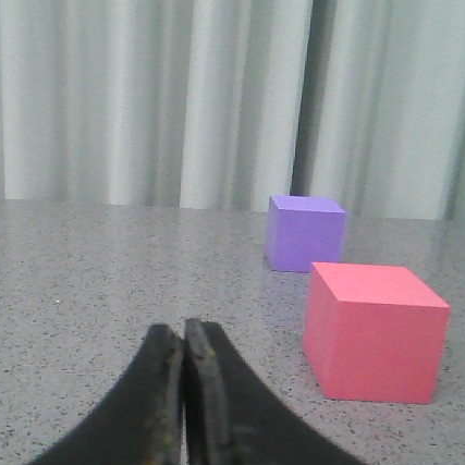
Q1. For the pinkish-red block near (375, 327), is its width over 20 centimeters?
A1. no

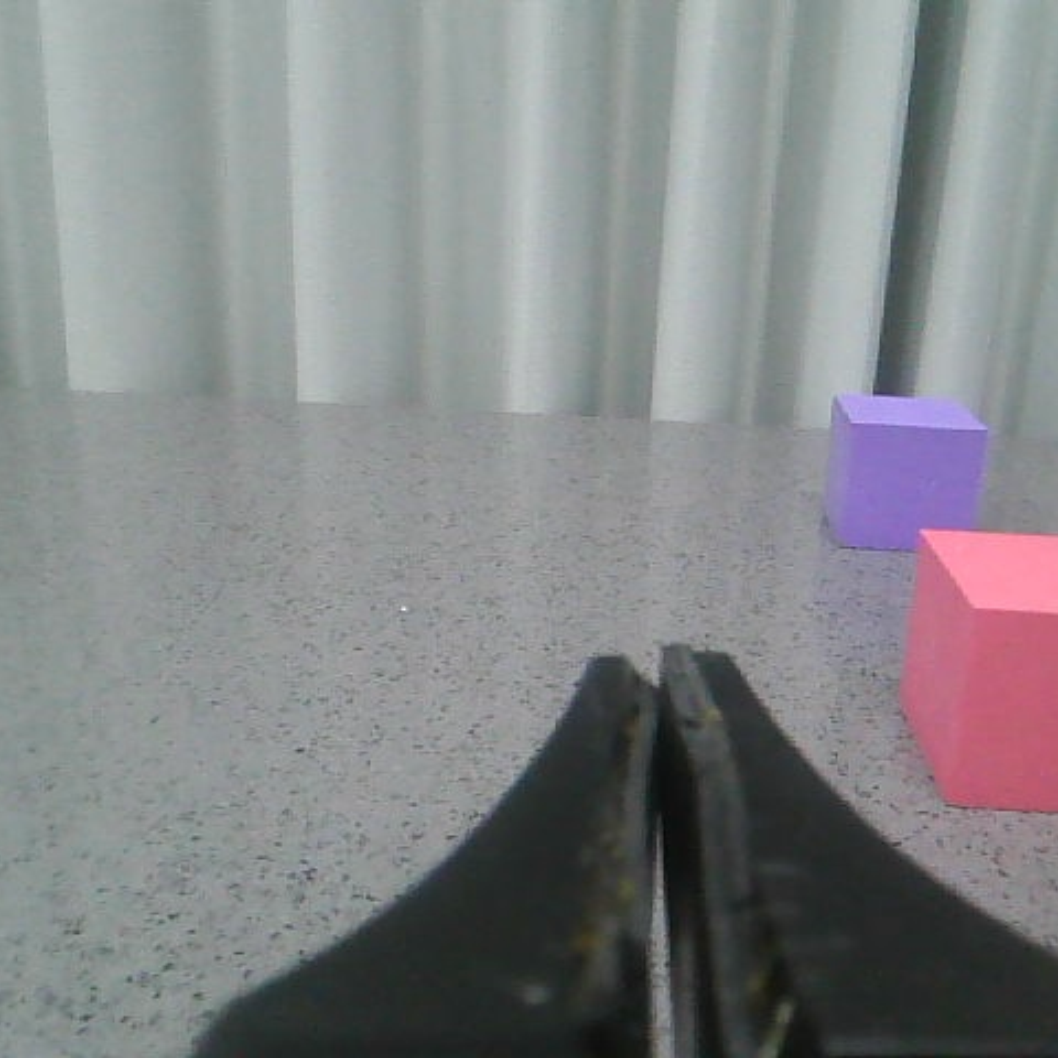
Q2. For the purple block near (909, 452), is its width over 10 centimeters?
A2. no

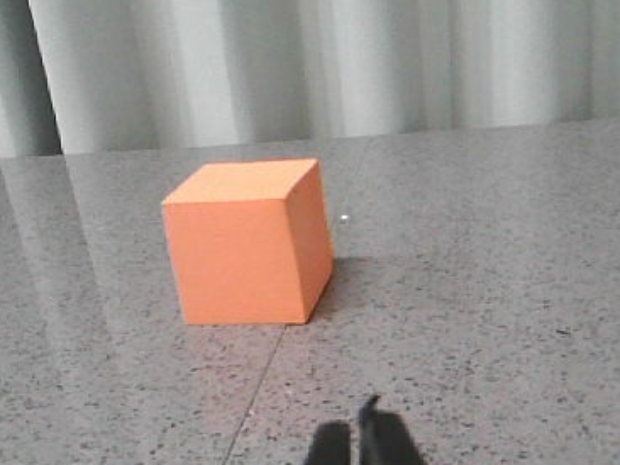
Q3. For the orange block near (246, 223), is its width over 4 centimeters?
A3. yes

